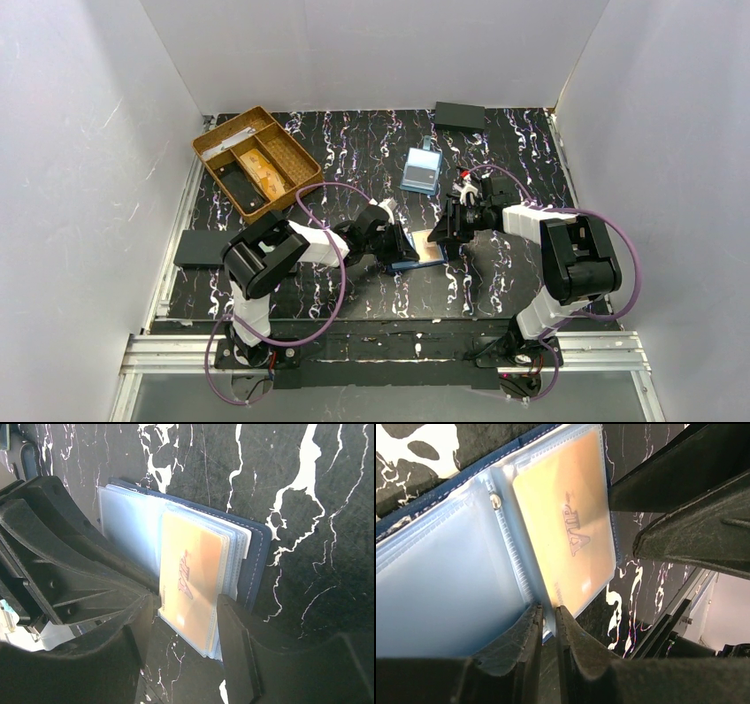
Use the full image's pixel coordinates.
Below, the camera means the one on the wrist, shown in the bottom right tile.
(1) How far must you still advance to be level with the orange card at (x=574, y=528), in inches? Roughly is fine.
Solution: Roughly 1 in.
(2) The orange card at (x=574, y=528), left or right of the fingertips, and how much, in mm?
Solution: For the orange card at (x=574, y=528): 13 mm to the right.
